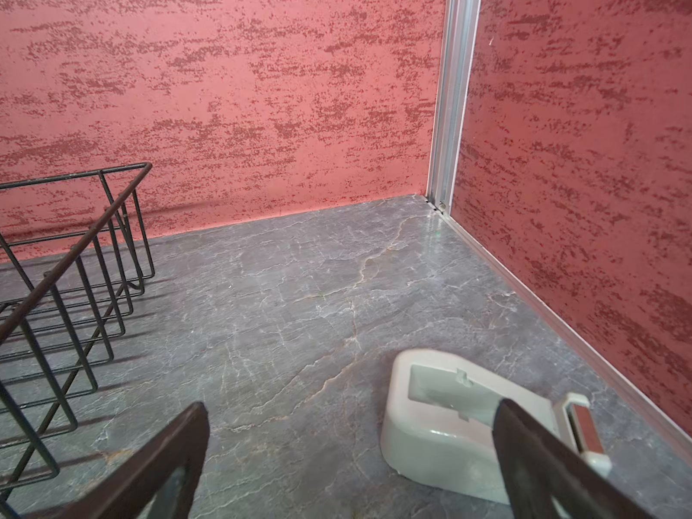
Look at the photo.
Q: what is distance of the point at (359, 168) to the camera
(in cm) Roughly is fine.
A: 47cm
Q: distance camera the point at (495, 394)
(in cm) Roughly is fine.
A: 18cm
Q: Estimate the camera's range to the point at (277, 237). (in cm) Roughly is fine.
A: 41cm
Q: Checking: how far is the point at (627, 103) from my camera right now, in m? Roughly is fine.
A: 0.23m
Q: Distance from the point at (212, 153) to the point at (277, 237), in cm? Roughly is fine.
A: 14cm
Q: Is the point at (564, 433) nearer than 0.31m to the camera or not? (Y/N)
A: Y
